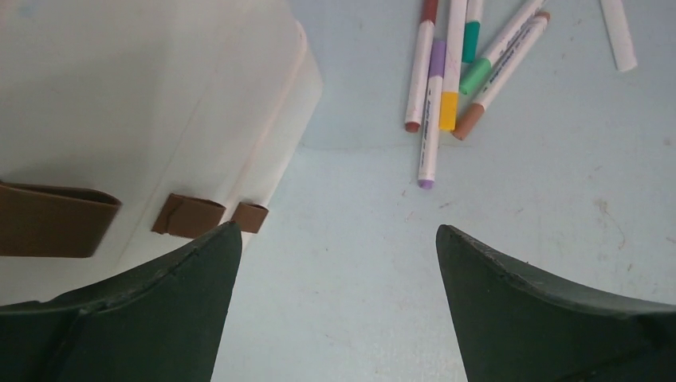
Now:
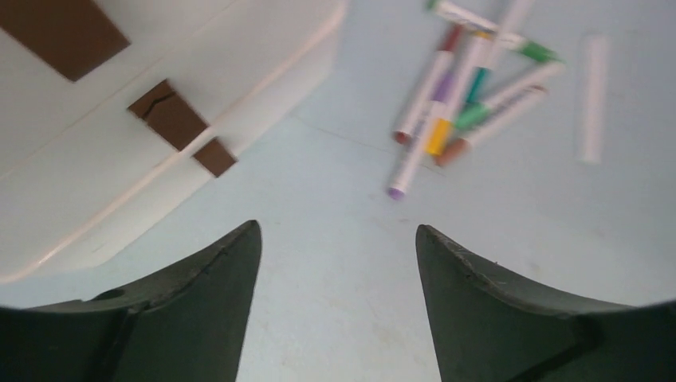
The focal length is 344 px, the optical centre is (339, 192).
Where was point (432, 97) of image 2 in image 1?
[429, 73]
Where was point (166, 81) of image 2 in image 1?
[171, 195]
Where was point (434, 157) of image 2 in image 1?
[452, 133]
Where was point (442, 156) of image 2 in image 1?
[457, 129]
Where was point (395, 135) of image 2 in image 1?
[407, 126]
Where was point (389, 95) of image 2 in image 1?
[386, 89]
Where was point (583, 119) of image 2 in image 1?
[608, 25]
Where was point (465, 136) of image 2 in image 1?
[477, 99]
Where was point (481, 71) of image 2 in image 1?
[471, 25]
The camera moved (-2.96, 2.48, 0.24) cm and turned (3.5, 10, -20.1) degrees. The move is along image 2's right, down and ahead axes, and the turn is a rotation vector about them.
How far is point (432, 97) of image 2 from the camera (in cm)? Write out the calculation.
Same point in image 1: (429, 73)
Lens distortion: small
Corrected for the turn = (429, 73) rotated by (-3.5, -10, 20.1) degrees = (397, 125)
Disparity in x = 397 - 432 = -35 px
Pixels from centre = 397 - 339 = 58 px
Depth = (focal length * move right - pixels from centre * move ahead) / disparity = (344 * (-2.96) - 58 * 0.24) / (-35) = (-1018.24 - 13.92) / (-35) = -1032.16 / (-35) = 29.5 cm
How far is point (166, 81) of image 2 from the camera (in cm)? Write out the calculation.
Same point in image 1: (171, 195)
Lens distortion: small
Corrected for the turn = (171, 195) rotated by (-3.5, -10, 20.1) degrees = (98, 142)
Disparity in x = 98 - 166 = -68 px
Pixels from centre = 98 - 339 = -241 px
Depth = (focal length * move right - pixels from centre * move ahead) / disparity = (344 * (-2.96) - (-241) * 0.24) / (-68) = (-1018.24 - (-57.84)) / (-68) = -960.4 / (-68) = 14.1 cm
